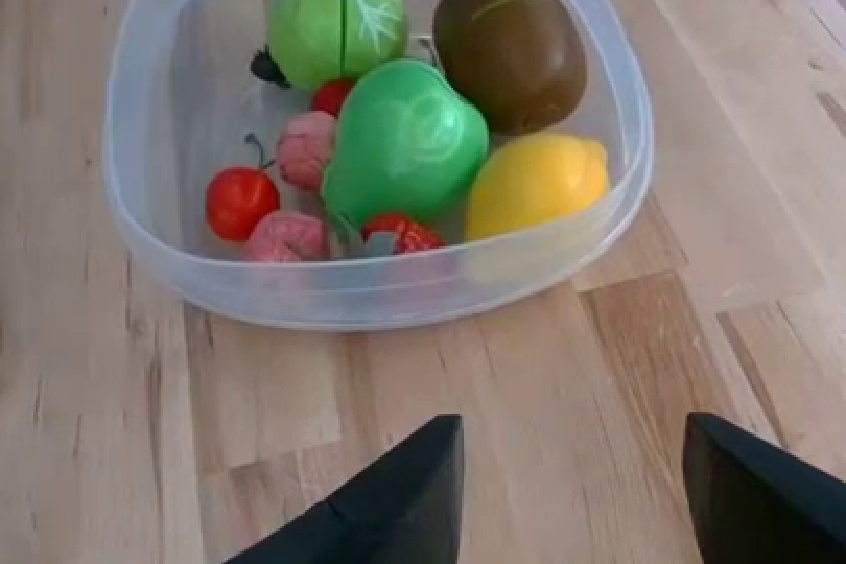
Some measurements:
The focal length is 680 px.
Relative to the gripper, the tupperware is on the left.
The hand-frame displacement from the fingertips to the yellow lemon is 0.4 cm to the left, 2.5 cm up and 11.5 cm forward.
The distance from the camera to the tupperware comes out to 27.3 cm.
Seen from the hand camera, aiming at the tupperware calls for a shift up.
